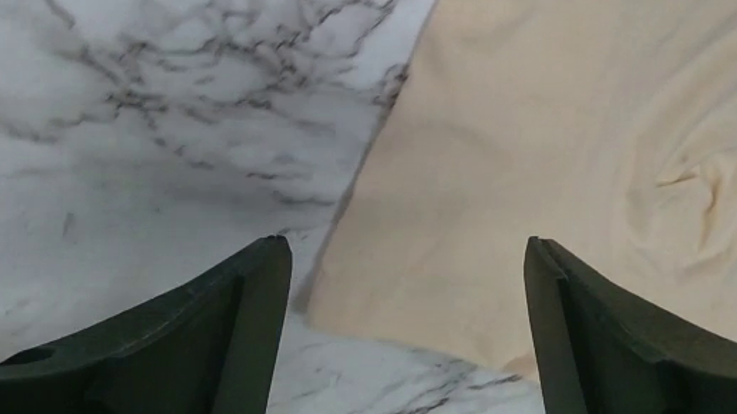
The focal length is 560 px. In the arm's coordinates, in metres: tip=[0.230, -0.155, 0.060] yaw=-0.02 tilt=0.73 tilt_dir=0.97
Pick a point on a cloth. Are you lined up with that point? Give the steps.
Cloth: at (621, 96)
Spot straight below the gripper: (348, 200)
Offset right in the image: about 0.117 m
Offset up in the image: about 0.029 m
Image right, in the arm's axes = (cos(yaw), sin(yaw)) = (cos(-0.02), sin(-0.02)) = (1.000, -0.020)
Image up, in the arm's axes = (-sin(yaw), cos(yaw)) = (0.020, 1.000)
Move = offset right * image right + offset up * image up = 0.117 * (1.000, -0.020) + 0.029 * (0.020, 1.000) = (0.118, 0.027) m
Goal = tip + move = (0.230, -0.155) + (0.118, 0.027) = (0.348, -0.128) m
Length of the move = sqrt(0.118^2 + 0.027^2) = 0.121 m
Lined up (within 0.02 m)? 0.121 >= 0.02, so no
